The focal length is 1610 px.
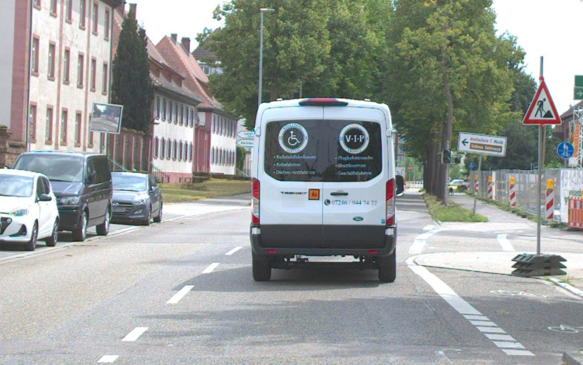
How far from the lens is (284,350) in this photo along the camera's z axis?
1381 centimetres

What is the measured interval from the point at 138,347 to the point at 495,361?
3.09 metres

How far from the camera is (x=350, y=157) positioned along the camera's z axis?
69.0 ft

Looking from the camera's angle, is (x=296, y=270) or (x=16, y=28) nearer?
(x=296, y=270)

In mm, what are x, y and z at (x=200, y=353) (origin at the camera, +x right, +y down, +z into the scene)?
(-771, 1440, 13729)

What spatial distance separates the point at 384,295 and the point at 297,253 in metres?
1.64

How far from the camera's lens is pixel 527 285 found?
23152 mm

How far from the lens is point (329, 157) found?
21.0 m

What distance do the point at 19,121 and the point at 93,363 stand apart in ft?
221

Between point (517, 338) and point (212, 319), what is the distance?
3.29 meters

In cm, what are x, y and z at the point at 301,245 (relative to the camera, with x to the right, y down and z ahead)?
(13, 82, 2105)

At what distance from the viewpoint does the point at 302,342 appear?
14.5 meters

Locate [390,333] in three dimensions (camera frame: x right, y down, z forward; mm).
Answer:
(939, 1422, 15220)

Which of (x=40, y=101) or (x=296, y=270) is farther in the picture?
(x=40, y=101)

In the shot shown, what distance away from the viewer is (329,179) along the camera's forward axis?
2101cm

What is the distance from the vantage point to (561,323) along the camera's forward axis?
56.9 feet

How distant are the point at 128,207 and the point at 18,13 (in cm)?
3575

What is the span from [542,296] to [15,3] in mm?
60797

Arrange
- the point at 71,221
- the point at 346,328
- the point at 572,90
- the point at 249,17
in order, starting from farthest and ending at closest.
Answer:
the point at 249,17, the point at 71,221, the point at 572,90, the point at 346,328

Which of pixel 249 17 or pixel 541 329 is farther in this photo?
pixel 249 17

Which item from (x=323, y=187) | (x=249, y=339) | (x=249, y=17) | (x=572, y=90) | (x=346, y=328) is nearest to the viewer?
(x=249, y=339)

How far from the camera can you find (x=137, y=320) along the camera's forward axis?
1660 cm

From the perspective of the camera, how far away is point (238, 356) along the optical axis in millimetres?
13539
